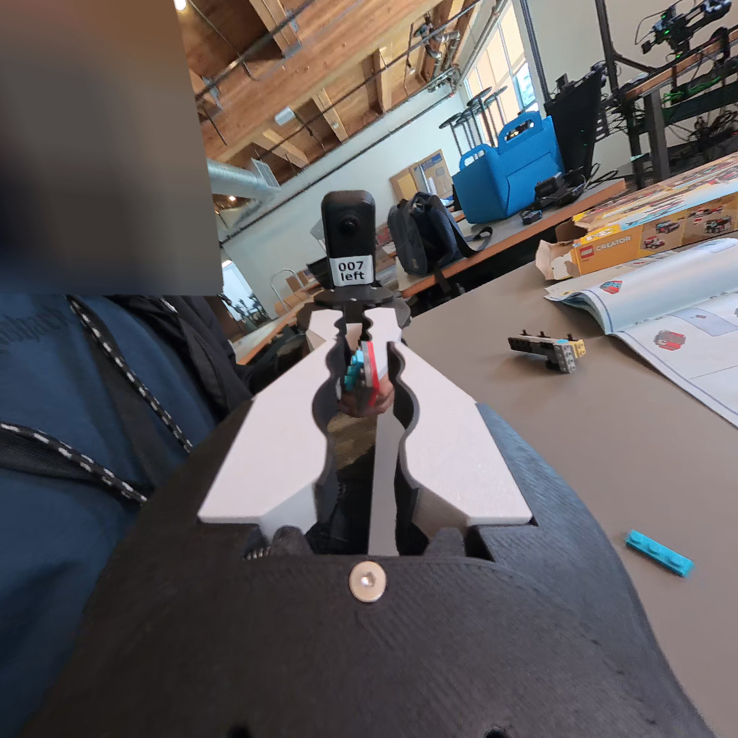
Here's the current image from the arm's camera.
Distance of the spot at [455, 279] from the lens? 1.117m
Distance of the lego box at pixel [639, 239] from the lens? 0.408m
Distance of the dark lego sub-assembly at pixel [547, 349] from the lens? 0.308m
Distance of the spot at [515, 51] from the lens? 4.720m
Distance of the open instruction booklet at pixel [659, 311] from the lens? 0.303m
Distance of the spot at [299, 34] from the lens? 3.575m
